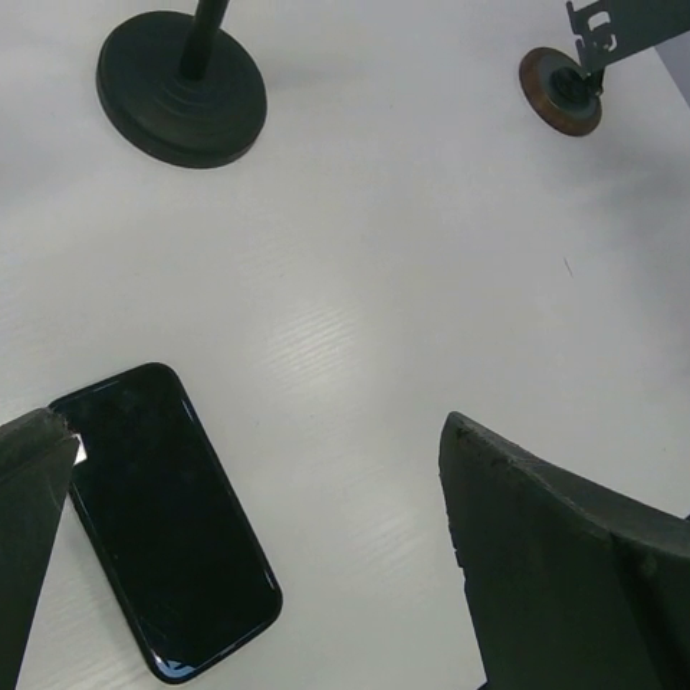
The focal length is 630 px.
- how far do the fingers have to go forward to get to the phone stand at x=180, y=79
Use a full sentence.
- Depth-wise, along the approach, the phone stand at x=180, y=79 lies in front of the fingers by 29.8 centimeters.
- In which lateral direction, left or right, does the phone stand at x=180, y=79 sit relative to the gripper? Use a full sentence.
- From the hand's current position, the phone stand at x=180, y=79 is to the left.
